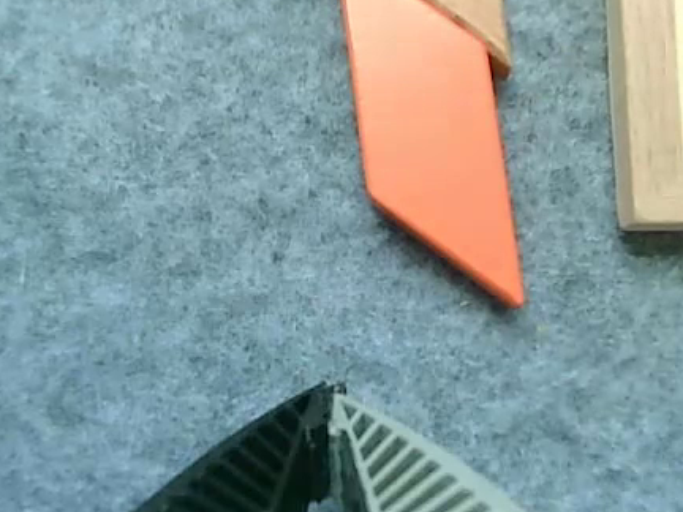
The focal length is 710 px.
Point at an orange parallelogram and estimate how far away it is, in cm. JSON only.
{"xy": [429, 133], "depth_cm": 12.8}
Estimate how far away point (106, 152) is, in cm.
13.8
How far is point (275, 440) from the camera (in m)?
0.113
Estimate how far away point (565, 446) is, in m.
0.133
